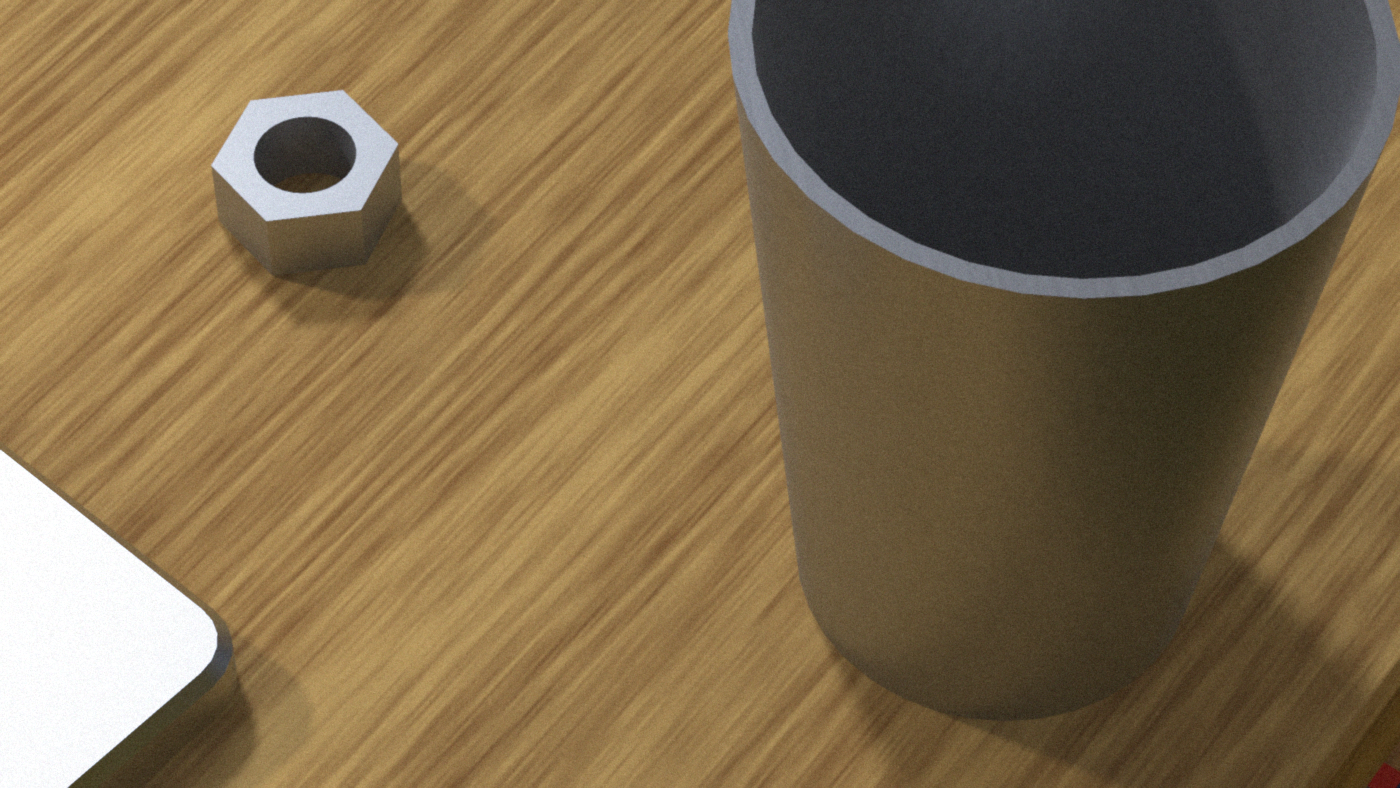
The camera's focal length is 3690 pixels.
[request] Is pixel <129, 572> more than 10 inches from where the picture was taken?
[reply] yes
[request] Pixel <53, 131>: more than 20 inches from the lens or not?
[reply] yes
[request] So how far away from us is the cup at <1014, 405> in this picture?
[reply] The camera sees the cup at <1014, 405> at a depth of 18.2 inches.
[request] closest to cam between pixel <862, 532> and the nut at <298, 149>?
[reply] When pixel <862, 532> and the nut at <298, 149> are compared by distance to the camera, the closer is pixel <862, 532>.
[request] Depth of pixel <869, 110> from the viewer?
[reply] Relative to the camera, pixel <869, 110> sits at a depth of 20.3 inches.
